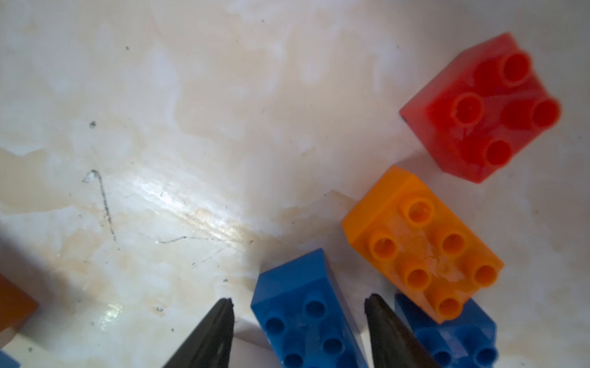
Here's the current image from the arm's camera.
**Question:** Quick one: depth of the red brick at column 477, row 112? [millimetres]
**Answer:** About 69 millimetres.

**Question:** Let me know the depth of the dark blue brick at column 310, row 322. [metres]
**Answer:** About 0.087 metres.

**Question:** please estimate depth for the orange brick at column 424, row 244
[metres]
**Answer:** About 0.081 metres.

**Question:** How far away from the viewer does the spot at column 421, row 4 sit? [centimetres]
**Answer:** About 8.3 centimetres.

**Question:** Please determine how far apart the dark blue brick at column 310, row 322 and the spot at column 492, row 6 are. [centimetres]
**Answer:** About 12.8 centimetres.

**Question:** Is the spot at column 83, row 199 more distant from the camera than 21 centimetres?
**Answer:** No.

